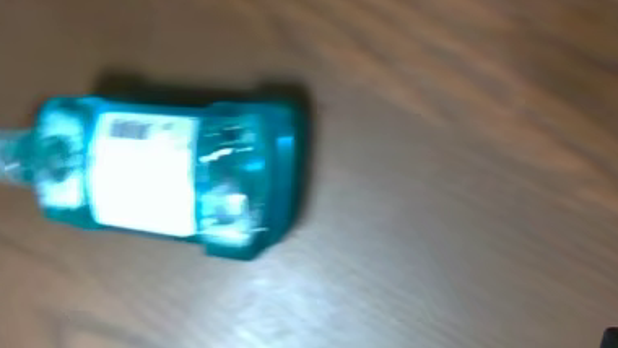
Input: Checking: how far is pixel (208, 31) from my camera right now? Tell me briefly.
Output: The depth is 28.1 cm.
Input: What is the depth value of pixel (215, 241)? Tell me briefly.
Output: Looks like 25.1 cm.
Input: Which has the larger depth value, pixel (98, 150) or pixel (51, 54)? Tell me briefly.
Output: Pixel (51, 54), by depth.
Input: Give the depth of pixel (599, 241) relative to the camera. Tell me briefly.
Output: 22.7 cm, roughly.
